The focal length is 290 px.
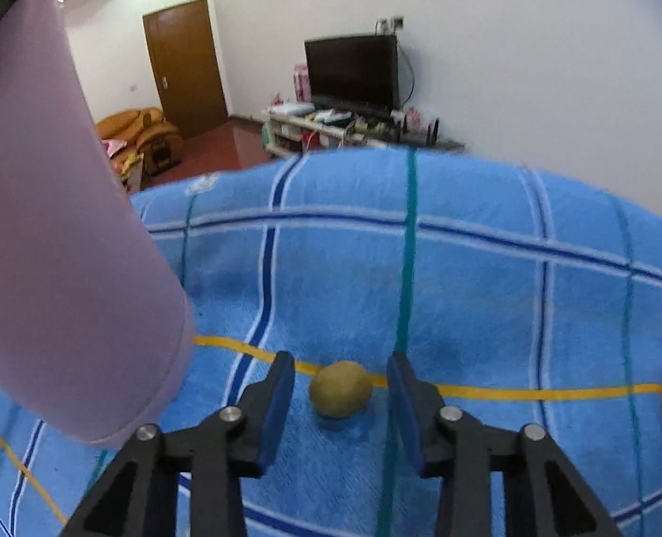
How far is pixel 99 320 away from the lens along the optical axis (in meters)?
0.089

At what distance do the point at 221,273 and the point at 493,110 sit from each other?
4.421 ft

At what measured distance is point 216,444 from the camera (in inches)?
2.38

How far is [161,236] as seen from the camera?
0.198 metres

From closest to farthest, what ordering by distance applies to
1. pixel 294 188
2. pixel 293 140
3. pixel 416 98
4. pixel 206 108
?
pixel 294 188 → pixel 416 98 → pixel 293 140 → pixel 206 108

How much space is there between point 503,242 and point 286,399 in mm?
130

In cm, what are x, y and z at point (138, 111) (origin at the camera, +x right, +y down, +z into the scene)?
(-232.2, -193.8, 252.2)

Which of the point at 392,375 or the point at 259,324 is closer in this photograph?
the point at 392,375

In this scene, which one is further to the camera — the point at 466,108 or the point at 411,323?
the point at 466,108

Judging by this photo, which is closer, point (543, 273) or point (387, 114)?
point (543, 273)

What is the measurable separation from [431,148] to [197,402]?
4.278 feet

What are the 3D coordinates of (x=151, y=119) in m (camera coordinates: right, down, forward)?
(-2.071, -1.753, 2.526)

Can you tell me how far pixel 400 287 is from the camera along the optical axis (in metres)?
0.137

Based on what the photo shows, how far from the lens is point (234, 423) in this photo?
0.228 feet

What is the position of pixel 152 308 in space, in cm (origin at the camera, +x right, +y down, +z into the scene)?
(-9.1, 1.9, 12.5)

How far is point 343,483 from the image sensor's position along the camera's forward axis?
0.312ft

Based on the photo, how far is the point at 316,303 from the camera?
0.147 meters

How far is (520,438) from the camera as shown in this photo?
0.058 meters

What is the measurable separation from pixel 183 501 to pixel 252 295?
12.0 centimetres

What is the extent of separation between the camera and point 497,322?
12.6cm

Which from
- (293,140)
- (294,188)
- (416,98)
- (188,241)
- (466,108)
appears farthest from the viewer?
(293,140)

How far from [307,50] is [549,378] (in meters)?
2.092

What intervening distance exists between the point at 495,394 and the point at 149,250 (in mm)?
194
